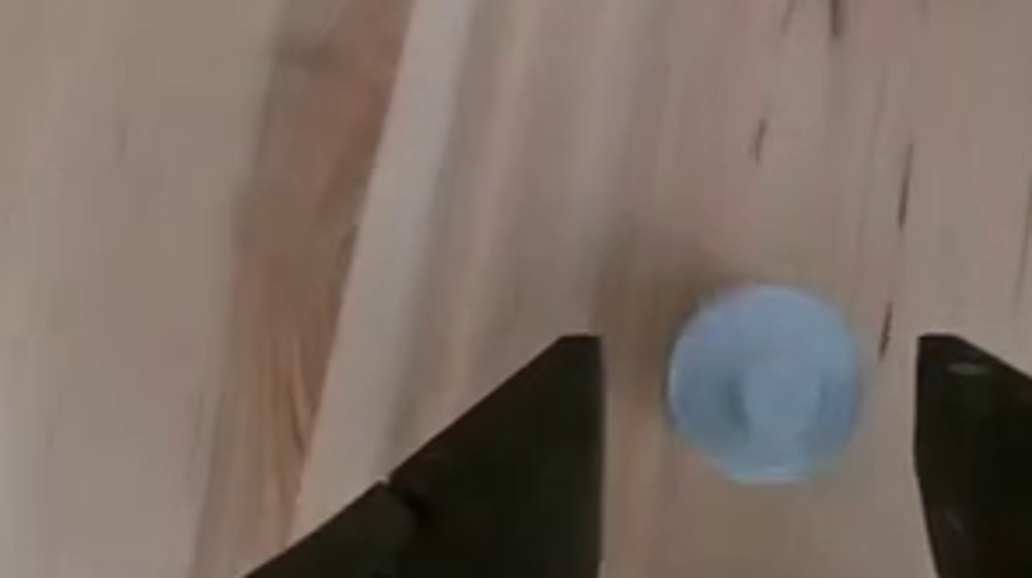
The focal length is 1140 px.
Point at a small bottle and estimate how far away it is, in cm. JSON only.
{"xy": [764, 369], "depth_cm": 12.3}
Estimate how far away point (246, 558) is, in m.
0.132
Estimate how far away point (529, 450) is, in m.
0.079
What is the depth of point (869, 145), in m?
0.136
